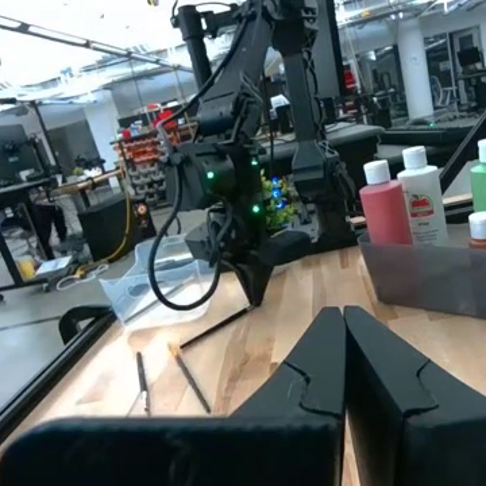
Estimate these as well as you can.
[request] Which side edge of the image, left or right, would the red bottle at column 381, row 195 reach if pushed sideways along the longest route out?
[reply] left
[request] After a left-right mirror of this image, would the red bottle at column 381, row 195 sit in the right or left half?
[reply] left
